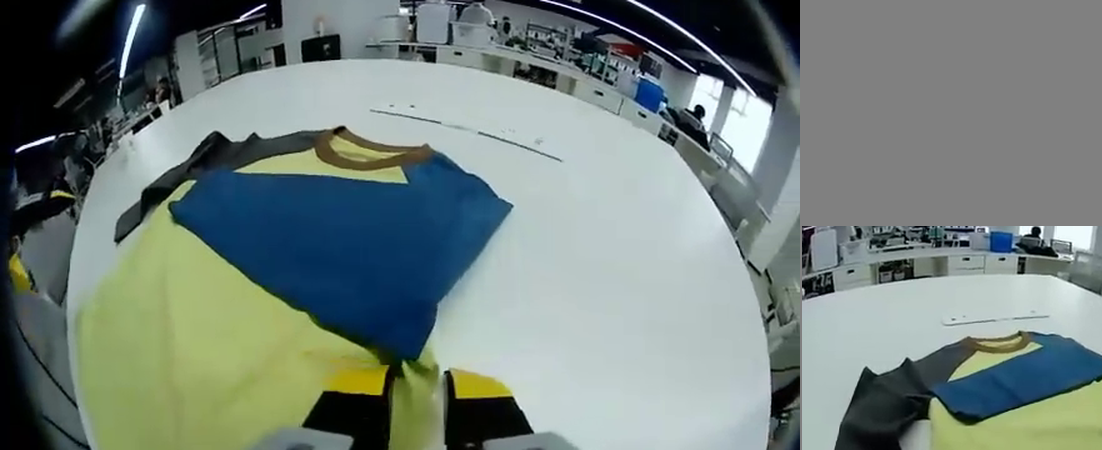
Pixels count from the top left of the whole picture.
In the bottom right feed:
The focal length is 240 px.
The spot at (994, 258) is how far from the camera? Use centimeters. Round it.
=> 253
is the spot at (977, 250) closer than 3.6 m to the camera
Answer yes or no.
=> Yes
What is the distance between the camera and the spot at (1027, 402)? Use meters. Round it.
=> 0.29
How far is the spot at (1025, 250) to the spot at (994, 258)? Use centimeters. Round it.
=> 55
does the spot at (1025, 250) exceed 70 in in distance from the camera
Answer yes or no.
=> Yes
